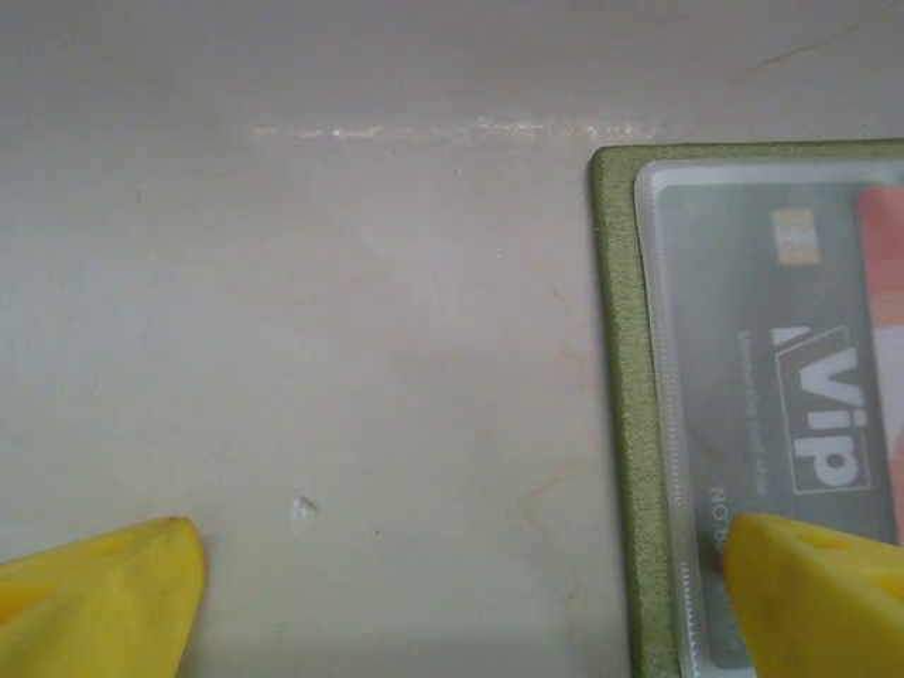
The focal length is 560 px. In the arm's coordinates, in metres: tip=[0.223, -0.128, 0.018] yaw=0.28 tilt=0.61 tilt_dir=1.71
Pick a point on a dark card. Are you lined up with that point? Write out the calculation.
Dark card: at (791, 424)
Going straight down, the gripper lands at: (458, 536)
Offset right in the picture ≈ 0.064 m
Offset up in the picture ≈ 0.019 m
Picture right, in the arm's axes = (cos(yaw), sin(yaw)) = (cos(0.28), sin(0.28)) = (0.961, 0.276)
Picture up, in the arm's axes = (-sin(yaw), cos(yaw)) = (-0.276, 0.961)
Move = offset right * picture right + offset up * picture up = 0.064 * (0.961, 0.276) + 0.019 * (-0.276, 0.961) = (0.056, 0.036) m
New position = tip + move = (0.223, -0.128) + (0.056, 0.036) = (0.279, -0.092) m
Length of the move = sqrt(0.056^2 + 0.036^2) = 0.067 m
Lined up (within 0.02 m)? 0.067 >= 0.02, so no
